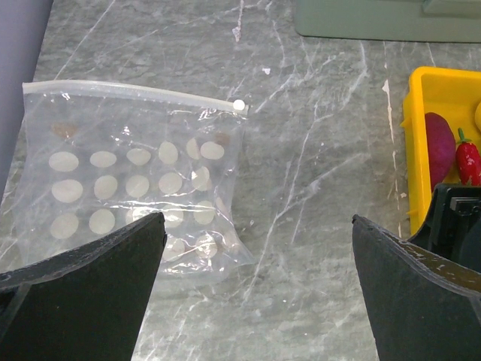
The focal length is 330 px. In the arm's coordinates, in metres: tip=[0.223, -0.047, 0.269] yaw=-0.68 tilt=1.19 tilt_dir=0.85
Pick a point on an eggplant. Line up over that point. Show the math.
Eggplant: at (440, 147)
Going straight down, the gripper lands at: (245, 260)
Offset right in the picture ≈ 0.238 m
Offset up in the picture ≈ 0.136 m
Picture right, in the arm's axes = (cos(yaw), sin(yaw)) = (cos(-0.68), sin(-0.68)) = (0.778, -0.629)
Picture up, in the arm's axes = (-sin(yaw), cos(yaw)) = (0.629, 0.778)
Move = offset right × picture right + offset up × picture up = 0.238 × (0.778, -0.629) + 0.136 × (0.629, 0.778) = (0.271, -0.044) m
Target = tip + move = (0.223, -0.047) + (0.271, -0.044) = (0.494, -0.091) m
Distance to move = √(0.271² + (-0.044)²) = 0.275 m
Lined up to begin with (within 0.02 m)? 0.275 ≥ 0.02, so no
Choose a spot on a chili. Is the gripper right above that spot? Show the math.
Chili: at (468, 162)
Going straight down, the gripper lands at: (245, 260)
Offset right in the picture ≈ 0.285 m
Offset up in the picture ≈ 0.123 m
Picture right, in the arm's axes = (cos(yaw), sin(yaw)) = (cos(-0.68), sin(-0.68)) = (0.778, -0.629)
Picture up, in the arm's axes = (-sin(yaw), cos(yaw)) = (0.629, 0.778)
Move = offset right × picture right + offset up × picture up = 0.285 × (0.778, -0.629) + 0.123 × (0.629, 0.778) = (0.299, -0.084) m
Target = tip + move = (0.223, -0.047) + (0.299, -0.084) = (0.522, -0.131) m
Distance to move = √(0.299² + (-0.084)²) = 0.311 m
Lined up (within 0.02 m)? 0.311 ≥ 0.02, so no
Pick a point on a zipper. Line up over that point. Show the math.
Zipper: at (133, 90)
Going straight down, the gripper lands at: (245, 260)
Offset right in the picture ≈ -0.161 m
Offset up in the picture ≈ 0.225 m
Picture right, in the arm's axes = (cos(yaw), sin(yaw)) = (cos(-0.68), sin(-0.68)) = (0.778, -0.629)
Picture up, in the arm's axes = (-sin(yaw), cos(yaw)) = (0.629, 0.778)
Move = offset right × picture right + offset up × picture up = -0.161 × (0.778, -0.629) + 0.225 × (0.629, 0.778) = (0.016, 0.276) m
Target = tip + move = (0.223, -0.047) + (0.016, 0.276) = (0.239, 0.229) m
Distance to move = √(0.016² + 0.276²) = 0.276 m
Lined up to begin with (within 0.02 m)? 0.276 ≥ 0.02, so no
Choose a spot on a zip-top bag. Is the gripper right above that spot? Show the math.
Zip-top bag: at (129, 188)
Going straight down, the gripper lands at: (245, 260)
Offset right in the picture ≈ -0.149 m
Offset up in the picture ≈ 0.086 m
Picture right, in the arm's axes = (cos(yaw), sin(yaw)) = (cos(-0.68), sin(-0.68)) = (0.778, -0.629)
Picture up, in the arm's axes = (-sin(yaw), cos(yaw)) = (0.629, 0.778)
Move = offset right × picture right + offset up × picture up = -0.149 × (0.778, -0.629) + 0.086 × (0.629, 0.778) = (-0.062, 0.161) m
Target = tip + move = (0.223, -0.047) + (-0.062, 0.161) = (0.161, 0.114) m
Distance to move = √((-0.062)² + 0.161²) = 0.173 m
Lined up (within 0.02 m)? 0.173 ≥ 0.02, so no
